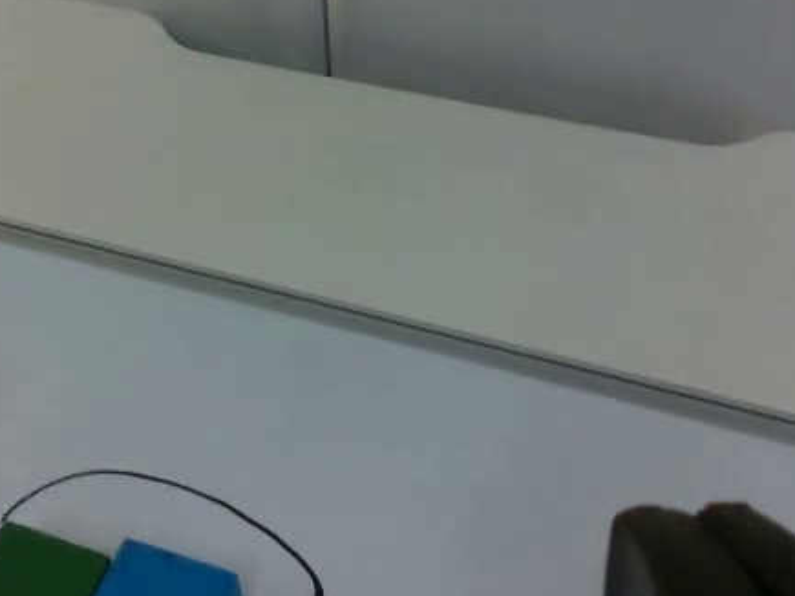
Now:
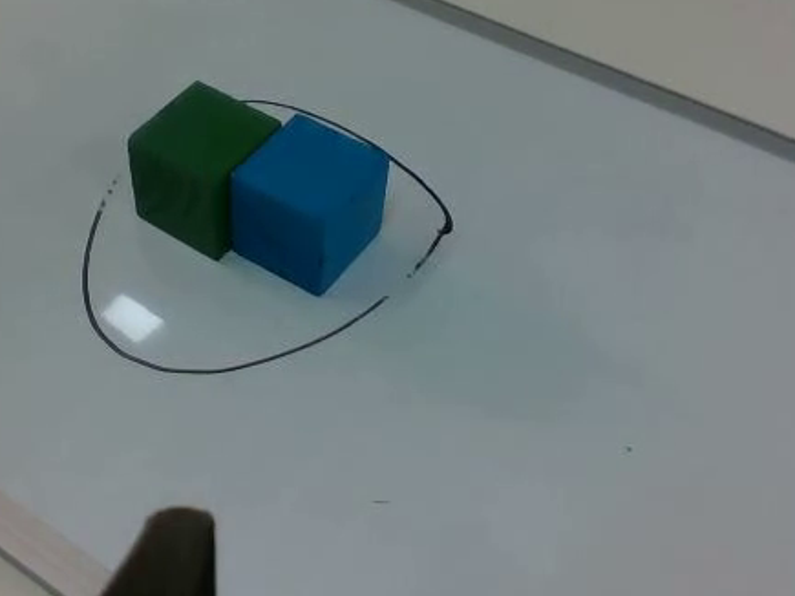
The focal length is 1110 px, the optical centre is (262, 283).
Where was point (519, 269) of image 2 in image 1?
out of view
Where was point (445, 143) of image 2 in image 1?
[293, 477]
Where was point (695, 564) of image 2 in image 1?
out of view
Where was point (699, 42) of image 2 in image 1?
[523, 271]
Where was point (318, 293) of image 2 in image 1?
out of view
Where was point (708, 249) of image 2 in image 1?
[591, 552]
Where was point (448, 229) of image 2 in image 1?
out of view
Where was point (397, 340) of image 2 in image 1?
out of view
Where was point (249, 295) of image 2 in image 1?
out of view
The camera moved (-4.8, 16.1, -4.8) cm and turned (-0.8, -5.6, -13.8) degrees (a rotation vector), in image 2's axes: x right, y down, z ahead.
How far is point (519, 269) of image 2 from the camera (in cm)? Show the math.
Same point in image 1: out of view, so can't triangulate
Depth ≈ 50.6 cm
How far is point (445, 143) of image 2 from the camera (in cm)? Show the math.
Same point in image 1: (293, 477)
Lens distortion: small
Corrected for the turn = (293, 477) rotated by (0.8, 5.6, 13.8) degrees = (355, 477)
Shift in y = 477 - 143 = 334 px
Pixels from centre = 477 - 283 = 194 px
Depth = (focal length * move down - pixels from centre * move ahead) / shift = (1110 * 16.1 - 194 * (-4.8)) / 334 = (17871 - (-931.2)) / 334 = 18802.2 / 334 = 56.3 cm
